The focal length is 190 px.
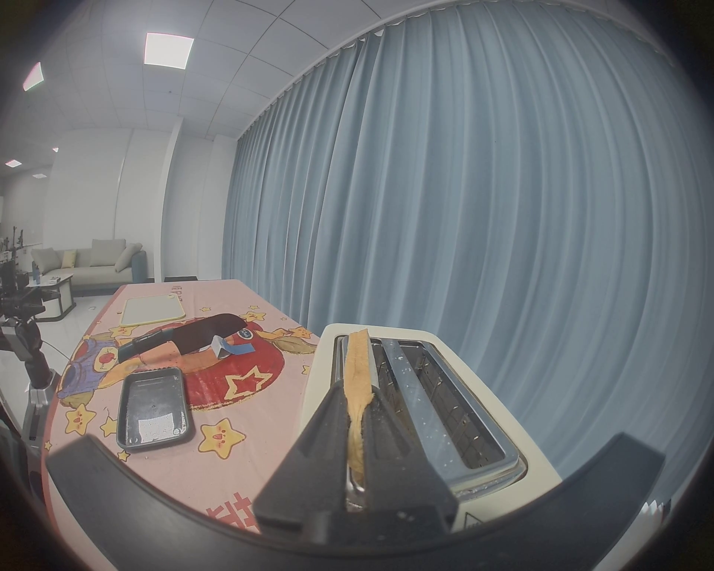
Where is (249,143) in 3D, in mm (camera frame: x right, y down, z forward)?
(-1631, -2152, 2290)

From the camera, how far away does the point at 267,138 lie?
181.8 cm

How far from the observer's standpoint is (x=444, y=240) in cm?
71.8

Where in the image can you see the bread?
(357, 387)

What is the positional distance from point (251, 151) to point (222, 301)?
2712 millimetres

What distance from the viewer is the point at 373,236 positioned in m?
0.93

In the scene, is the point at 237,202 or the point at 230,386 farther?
the point at 237,202

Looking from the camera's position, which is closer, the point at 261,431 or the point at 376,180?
the point at 261,431

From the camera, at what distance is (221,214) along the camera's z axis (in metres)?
2.98

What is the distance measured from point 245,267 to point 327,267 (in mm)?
1617

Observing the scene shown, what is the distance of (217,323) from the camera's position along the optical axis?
0.34 meters

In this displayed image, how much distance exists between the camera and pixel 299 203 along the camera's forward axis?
1361 mm

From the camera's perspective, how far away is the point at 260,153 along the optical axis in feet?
6.37

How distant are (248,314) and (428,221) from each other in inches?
29.75

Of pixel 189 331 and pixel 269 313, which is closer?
pixel 189 331

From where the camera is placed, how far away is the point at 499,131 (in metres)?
0.51

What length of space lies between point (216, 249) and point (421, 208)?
145.64 inches

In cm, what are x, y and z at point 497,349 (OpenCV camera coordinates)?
(52.7, 24.0, 60.4)

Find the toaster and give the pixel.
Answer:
[447,415]
